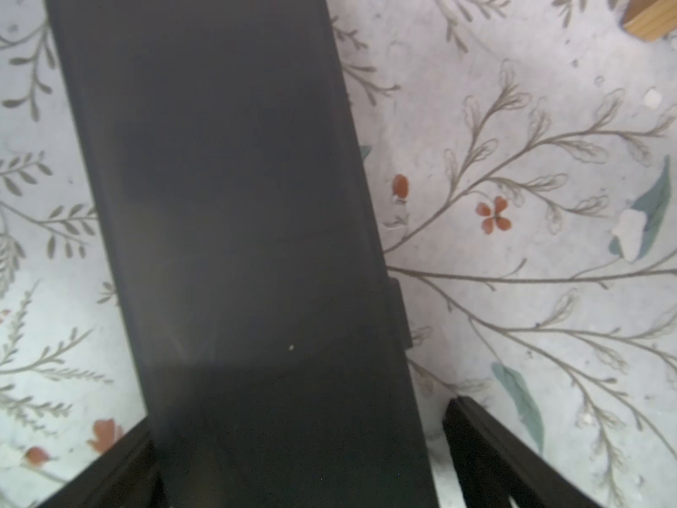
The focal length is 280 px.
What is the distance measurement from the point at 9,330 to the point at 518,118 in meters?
0.180

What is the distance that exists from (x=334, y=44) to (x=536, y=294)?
9.8 centimetres

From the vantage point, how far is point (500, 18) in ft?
0.309

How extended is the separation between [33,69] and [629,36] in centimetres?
19.3

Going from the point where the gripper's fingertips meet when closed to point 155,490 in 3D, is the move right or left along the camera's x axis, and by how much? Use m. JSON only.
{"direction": "left", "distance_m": 0.045}

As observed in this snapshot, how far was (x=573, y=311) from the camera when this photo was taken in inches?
3.88

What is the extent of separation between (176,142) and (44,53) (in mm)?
61

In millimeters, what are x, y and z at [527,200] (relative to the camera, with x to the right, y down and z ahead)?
(62, -17, 97)

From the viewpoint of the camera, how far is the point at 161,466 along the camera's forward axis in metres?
0.073

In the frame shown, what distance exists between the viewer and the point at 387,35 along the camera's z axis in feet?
0.304

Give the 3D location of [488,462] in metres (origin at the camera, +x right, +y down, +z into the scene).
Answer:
(0.040, 0.053, 0.079)

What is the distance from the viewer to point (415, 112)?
0.094 meters

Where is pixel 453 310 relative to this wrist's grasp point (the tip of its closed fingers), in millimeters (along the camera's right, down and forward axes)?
(42, -32, 1)

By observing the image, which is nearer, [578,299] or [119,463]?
[119,463]

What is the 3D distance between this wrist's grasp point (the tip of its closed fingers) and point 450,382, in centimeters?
4.3

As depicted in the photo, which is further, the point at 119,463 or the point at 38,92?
the point at 38,92

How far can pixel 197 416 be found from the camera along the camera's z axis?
0.245 feet

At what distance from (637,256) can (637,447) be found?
0.197ft

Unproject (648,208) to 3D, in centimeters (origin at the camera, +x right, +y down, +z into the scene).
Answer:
(10.2, -1.4, 9.9)

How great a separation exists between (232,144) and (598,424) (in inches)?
5.69

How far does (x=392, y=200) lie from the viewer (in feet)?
0.310

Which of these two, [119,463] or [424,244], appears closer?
[119,463]

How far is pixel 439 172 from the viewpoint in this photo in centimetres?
9.5

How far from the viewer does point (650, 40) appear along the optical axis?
0.317 feet

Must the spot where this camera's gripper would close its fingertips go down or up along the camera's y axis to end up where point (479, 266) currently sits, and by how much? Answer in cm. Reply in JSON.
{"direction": "up", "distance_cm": 4.6}
